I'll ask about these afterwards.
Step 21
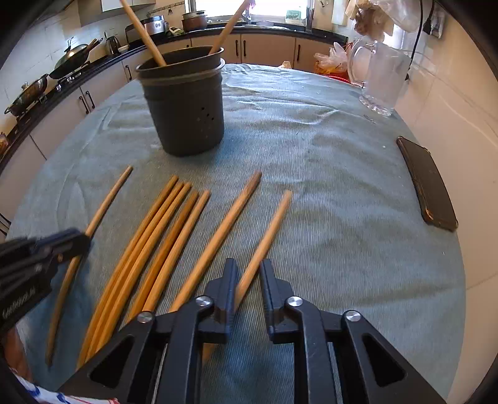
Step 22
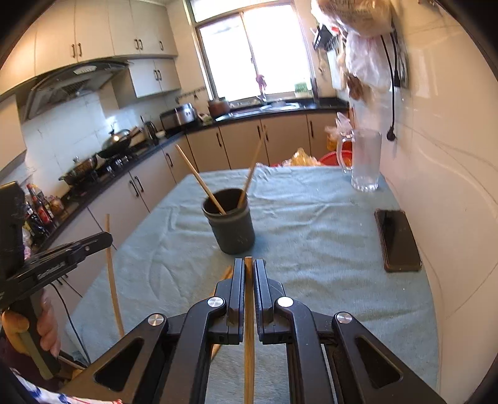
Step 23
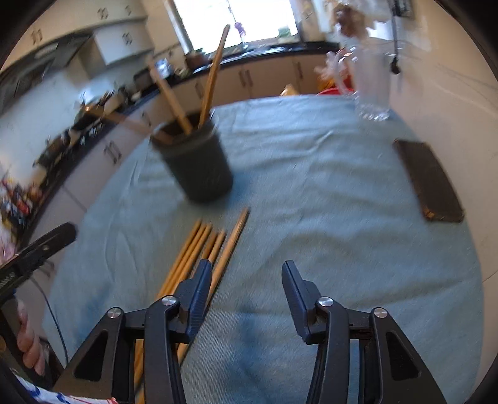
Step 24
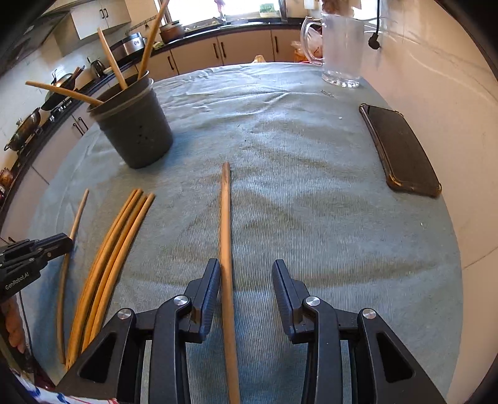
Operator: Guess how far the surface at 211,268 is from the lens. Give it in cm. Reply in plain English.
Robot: Looking through the camera, the surface at 211,268 is about 10.8 cm away.
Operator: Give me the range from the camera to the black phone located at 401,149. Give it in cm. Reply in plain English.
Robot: The depth at the black phone located at 401,149 is 15.8 cm.
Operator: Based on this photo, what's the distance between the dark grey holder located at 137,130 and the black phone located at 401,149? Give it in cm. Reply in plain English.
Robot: Measured point to point, the dark grey holder located at 137,130 and the black phone located at 401,149 are 30.0 cm apart.
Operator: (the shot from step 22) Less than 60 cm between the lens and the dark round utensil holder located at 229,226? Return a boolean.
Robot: true
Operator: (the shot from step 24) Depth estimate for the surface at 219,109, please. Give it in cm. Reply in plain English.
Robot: The surface at 219,109 is at a depth of 24.8 cm.
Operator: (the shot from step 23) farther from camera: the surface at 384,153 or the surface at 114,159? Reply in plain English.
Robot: Of the surface at 384,153 and the surface at 114,159, the one sitting further away is the surface at 114,159.
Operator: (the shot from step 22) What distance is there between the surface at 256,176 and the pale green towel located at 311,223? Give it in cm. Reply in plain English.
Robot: A string stretched from the surface at 256,176 to the pale green towel located at 311,223 would measure 28.4 cm.
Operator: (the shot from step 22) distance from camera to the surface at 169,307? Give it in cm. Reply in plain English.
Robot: The estimated depth of the surface at 169,307 from the camera is 28.4 cm.
